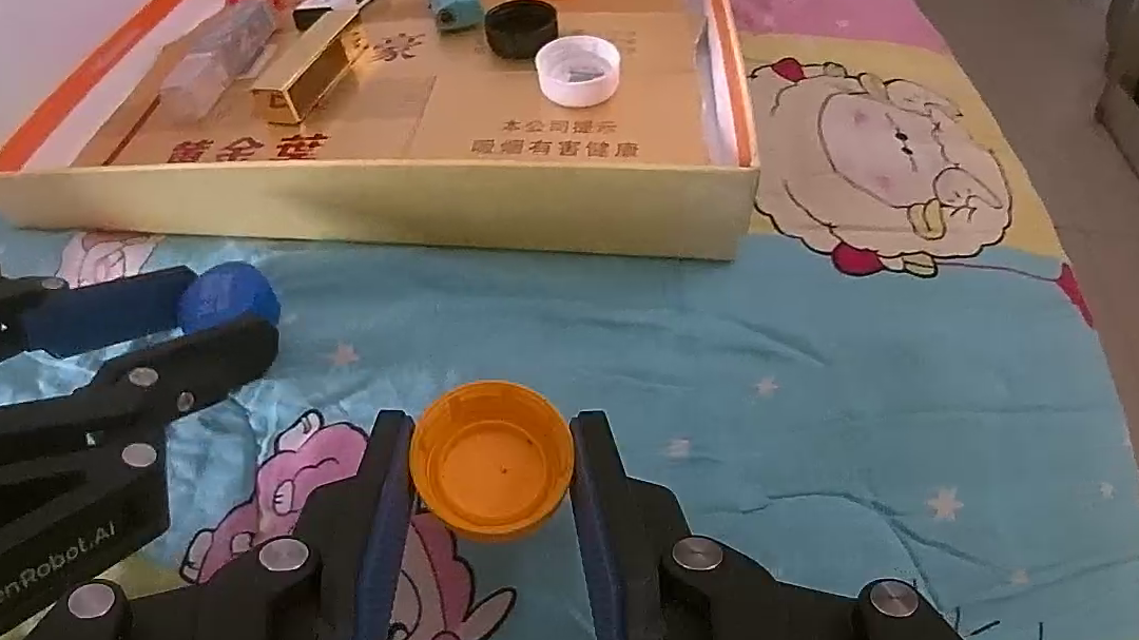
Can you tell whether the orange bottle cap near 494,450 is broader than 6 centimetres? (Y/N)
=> N
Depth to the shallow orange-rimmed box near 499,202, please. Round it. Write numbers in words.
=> eighteen centimetres
